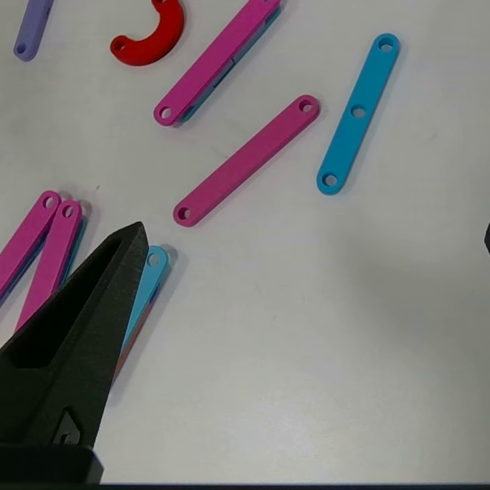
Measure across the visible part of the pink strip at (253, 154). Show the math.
True span ≈ 12.8 cm
Edges: (177, 222), (316, 99)
Span in the image = √((316 − 177)² + (222 − 99)²) = 186 px
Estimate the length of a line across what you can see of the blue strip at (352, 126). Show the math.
True span ≈ 11.8 cm
Edges: (324, 193), (391, 34)
Span in the image = √((391 − 324)² + (193 − 34)²) = 173 px
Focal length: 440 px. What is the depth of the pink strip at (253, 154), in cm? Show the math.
Depth = focal length × true span / span in the image = 440 × 12.8 / 186 = 30.3 cm
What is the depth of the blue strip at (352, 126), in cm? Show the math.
Depth = focal length × true span / span in the image = 440 × 11.8 / 173 = 30.0 cm
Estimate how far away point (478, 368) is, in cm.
25.3
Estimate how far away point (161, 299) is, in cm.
30.8
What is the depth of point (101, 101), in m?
0.35
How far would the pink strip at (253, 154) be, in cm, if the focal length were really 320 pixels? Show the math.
Depth = focal length × true span / span in the image = 320 × 12.8 / 186 = 22.0 cm
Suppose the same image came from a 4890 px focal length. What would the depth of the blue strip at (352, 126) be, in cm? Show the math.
Depth = focal length × true span / span in the image = 4890 × 11.8 / 173 = 333.5 cm
